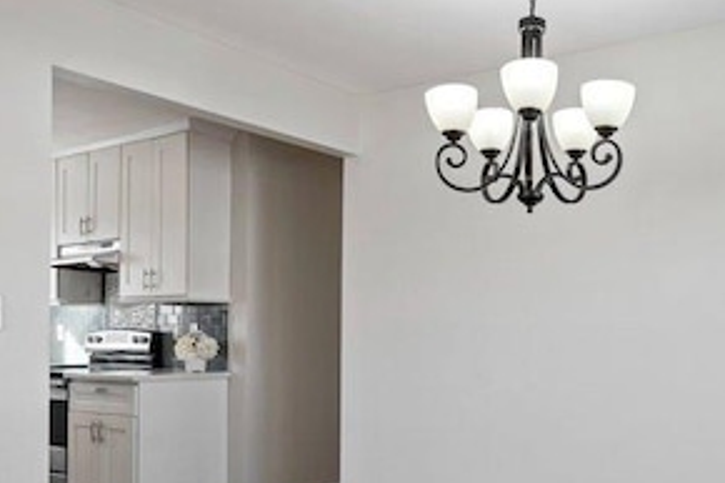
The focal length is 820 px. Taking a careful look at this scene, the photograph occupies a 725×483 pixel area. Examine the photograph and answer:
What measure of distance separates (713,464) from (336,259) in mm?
3341

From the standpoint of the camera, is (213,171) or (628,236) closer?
(628,236)

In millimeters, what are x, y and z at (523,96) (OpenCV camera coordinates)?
(454, -400, 2300)

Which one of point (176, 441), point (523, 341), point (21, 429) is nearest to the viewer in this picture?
point (21, 429)

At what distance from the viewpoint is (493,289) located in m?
4.03

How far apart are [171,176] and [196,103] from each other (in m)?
1.76

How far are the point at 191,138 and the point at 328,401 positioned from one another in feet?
6.35

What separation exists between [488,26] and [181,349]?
3.05 meters

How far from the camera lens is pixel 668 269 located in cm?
339

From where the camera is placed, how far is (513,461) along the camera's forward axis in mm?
3854

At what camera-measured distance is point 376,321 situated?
4.54m

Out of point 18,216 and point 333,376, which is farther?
point 333,376

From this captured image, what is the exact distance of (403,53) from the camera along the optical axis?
13.1 feet

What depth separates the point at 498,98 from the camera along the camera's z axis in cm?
411

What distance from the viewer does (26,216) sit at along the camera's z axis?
10.8ft

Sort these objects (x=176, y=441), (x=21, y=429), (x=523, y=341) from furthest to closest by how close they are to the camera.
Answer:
(x=176, y=441), (x=523, y=341), (x=21, y=429)

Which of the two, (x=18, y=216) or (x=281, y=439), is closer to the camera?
(x=18, y=216)

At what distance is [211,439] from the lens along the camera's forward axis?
5300 millimetres

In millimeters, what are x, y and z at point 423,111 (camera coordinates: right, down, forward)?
(337, -664, 4380)

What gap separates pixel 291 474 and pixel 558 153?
9.61ft

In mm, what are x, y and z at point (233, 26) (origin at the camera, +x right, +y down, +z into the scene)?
(-519, -906, 3823)

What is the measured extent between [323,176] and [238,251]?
0.83m

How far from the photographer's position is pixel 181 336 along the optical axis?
18.9 ft
